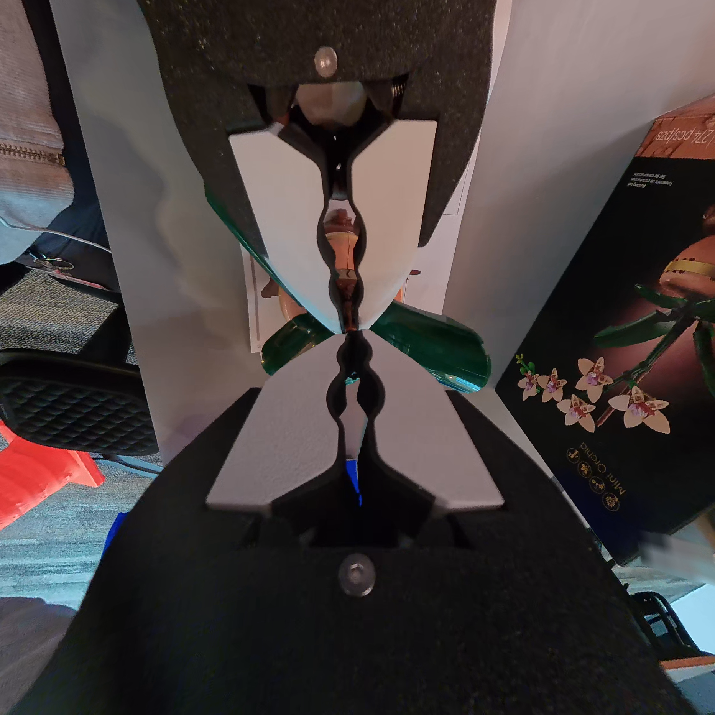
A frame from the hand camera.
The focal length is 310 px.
| estimated 3D distance, pixel (100, 499) to the instruction sheet near (260, 325) | 1.76 meters. |
| camera-nearest of the instruction sheet near (260, 325) and pixel (83, 126) | Pixel (83, 126). |
| pixel (478, 161) depth estimate | 0.23 meters. |
| d(pixel (567, 396), pixel (650, 75)) | 0.23 meters. |
| pixel (650, 75) observed depth | 0.21 meters. |
| extra depth of pixel (100, 499) over pixel (563, 158) | 1.21 meters. |
| real distance pixel (478, 161) to pixel (563, 158) | 0.07 meters. |
